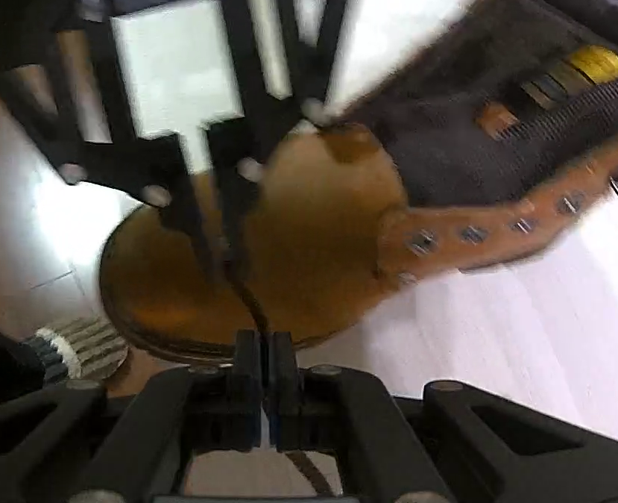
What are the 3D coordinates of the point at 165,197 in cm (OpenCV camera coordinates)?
(-4.7, -1.8, 17.6)

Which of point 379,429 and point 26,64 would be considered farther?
point 26,64

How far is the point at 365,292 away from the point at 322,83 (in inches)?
3.67

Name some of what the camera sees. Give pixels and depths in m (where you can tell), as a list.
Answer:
- white mat [556,345]: 0.270 m
- tan boot [258,278]

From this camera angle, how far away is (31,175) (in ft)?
3.306

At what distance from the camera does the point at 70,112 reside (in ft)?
0.463

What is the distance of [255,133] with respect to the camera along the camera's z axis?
182 millimetres

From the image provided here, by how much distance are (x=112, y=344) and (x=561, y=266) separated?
2.380ft

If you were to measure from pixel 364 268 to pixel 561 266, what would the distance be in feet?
0.455

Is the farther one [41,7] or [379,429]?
[41,7]

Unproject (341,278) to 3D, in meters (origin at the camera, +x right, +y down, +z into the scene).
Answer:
(0.013, 0.011, 0.226)

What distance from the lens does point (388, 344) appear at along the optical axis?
257mm

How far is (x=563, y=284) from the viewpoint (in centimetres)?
28.7

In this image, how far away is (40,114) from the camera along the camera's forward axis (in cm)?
13.9

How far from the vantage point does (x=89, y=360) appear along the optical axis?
0.804 meters

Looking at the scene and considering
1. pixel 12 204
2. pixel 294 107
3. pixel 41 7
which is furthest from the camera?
pixel 12 204

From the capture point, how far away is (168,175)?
0.562 ft

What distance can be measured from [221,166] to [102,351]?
2.400ft
